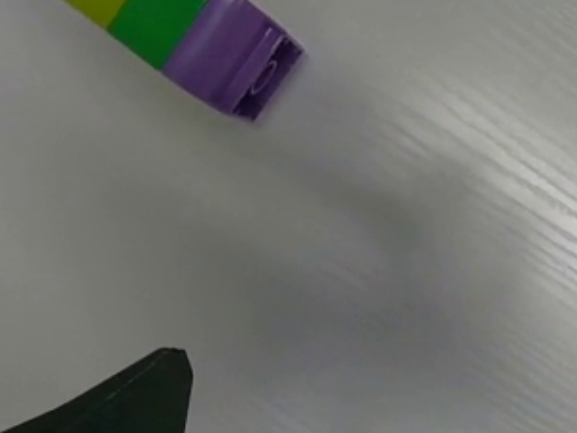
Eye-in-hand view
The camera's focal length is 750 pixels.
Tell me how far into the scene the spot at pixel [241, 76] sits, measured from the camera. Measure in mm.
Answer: I'd estimate 229mm.
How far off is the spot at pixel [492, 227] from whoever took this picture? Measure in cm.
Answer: Approximately 26.4cm.
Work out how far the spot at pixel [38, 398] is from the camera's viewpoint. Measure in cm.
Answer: 30.3cm.
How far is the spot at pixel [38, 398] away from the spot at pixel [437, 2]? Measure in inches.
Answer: They're about 8.4in apart.
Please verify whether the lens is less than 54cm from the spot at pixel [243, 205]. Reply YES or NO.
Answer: YES.
